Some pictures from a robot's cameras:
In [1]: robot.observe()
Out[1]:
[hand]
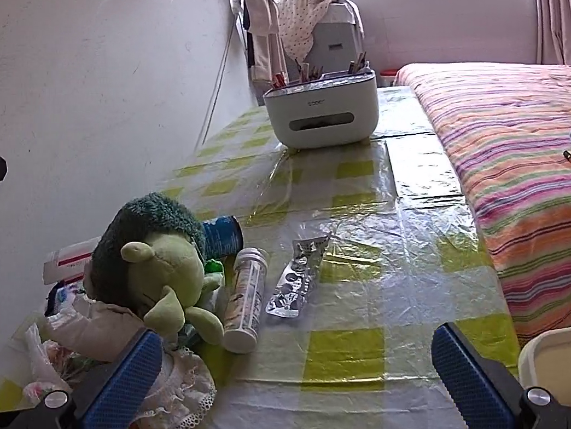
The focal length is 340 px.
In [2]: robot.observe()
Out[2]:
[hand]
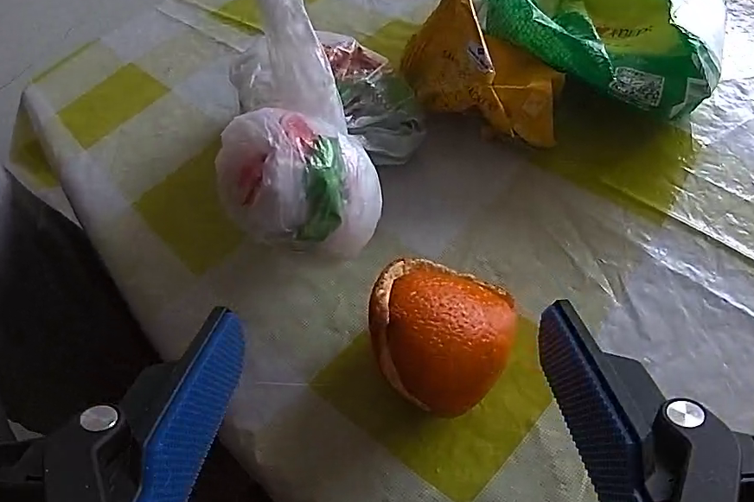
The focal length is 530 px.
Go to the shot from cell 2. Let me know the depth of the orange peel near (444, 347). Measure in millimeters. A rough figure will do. about 114mm
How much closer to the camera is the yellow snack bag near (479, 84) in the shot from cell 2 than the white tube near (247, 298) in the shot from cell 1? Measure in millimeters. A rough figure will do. 85mm
